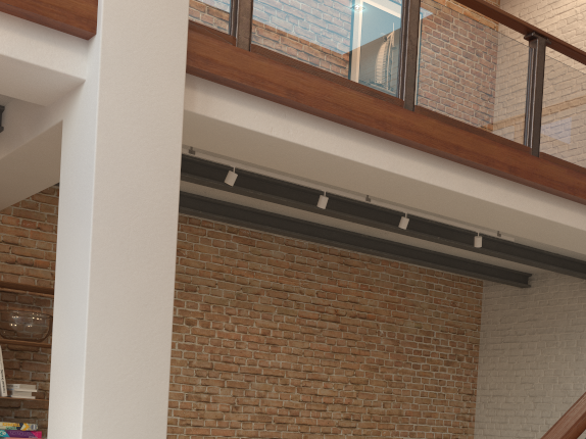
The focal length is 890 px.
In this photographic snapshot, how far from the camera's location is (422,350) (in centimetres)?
959

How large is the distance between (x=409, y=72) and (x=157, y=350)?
8.22ft

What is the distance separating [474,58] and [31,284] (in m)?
3.77

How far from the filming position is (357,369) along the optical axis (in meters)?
9.05

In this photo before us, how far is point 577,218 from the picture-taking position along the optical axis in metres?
6.81

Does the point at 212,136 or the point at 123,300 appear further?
the point at 212,136

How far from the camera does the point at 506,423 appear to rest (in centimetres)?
951

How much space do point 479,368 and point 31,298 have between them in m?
5.10

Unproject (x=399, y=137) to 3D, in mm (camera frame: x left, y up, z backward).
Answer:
(-660, 490, -5742)

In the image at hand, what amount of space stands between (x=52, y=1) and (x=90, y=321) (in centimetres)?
146

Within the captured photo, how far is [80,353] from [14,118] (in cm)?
181

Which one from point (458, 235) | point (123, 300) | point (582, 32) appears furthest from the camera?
point (582, 32)

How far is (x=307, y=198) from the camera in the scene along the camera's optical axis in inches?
277

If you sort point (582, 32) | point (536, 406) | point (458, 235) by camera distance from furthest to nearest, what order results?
point (582, 32)
point (536, 406)
point (458, 235)

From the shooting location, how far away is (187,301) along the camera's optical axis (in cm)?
807

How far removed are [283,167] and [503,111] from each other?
1.66 meters

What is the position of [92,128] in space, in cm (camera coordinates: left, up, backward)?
(95, 41, -458)

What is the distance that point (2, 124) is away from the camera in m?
5.79

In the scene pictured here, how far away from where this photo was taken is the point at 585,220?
6.87 m

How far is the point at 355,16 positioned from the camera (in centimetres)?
576

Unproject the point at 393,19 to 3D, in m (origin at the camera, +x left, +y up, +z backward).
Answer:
(-0.63, 1.19, -5.93)

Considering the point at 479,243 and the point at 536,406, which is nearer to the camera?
the point at 479,243

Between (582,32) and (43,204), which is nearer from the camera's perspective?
(43,204)
